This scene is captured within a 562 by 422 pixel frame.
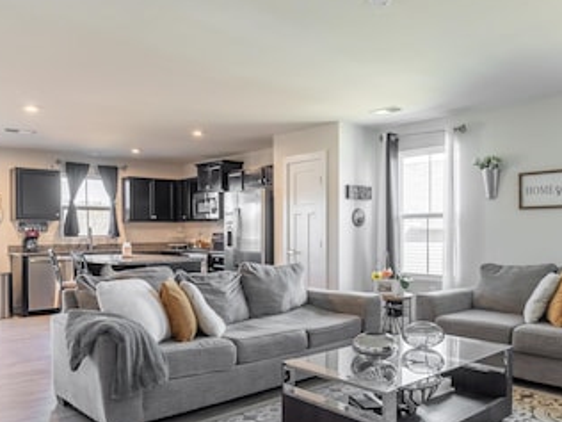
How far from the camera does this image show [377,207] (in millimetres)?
6546

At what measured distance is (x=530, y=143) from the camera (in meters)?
5.03

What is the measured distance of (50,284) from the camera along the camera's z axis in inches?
311

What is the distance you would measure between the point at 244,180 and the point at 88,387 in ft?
16.8

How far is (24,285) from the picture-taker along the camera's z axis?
303 inches

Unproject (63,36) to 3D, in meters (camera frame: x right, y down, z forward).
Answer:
(-1.41, -1.12, 3.60)

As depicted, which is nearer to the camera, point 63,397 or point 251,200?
point 63,397

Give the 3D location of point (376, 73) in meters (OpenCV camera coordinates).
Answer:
(0.80, -1.11, 4.31)

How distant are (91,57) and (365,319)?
2985 mm

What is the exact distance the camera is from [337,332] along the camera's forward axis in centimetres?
414

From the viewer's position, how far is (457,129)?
5.61 metres

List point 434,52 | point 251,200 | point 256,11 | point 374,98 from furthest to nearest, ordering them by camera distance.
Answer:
point 251,200 > point 374,98 > point 434,52 > point 256,11

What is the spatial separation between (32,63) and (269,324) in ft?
8.79

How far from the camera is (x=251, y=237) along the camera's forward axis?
751 cm

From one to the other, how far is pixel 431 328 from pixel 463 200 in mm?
2766

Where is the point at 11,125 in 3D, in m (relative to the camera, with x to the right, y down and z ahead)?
(-3.17, -0.98, 6.45)

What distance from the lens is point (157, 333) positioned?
3.34 metres

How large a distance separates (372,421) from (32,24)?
10.1ft

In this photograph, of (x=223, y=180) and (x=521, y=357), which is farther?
(x=223, y=180)

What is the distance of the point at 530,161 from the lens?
5.03m

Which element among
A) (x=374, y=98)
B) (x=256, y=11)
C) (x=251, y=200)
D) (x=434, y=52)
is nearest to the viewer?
(x=256, y=11)

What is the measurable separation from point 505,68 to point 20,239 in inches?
283

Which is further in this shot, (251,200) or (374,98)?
(251,200)
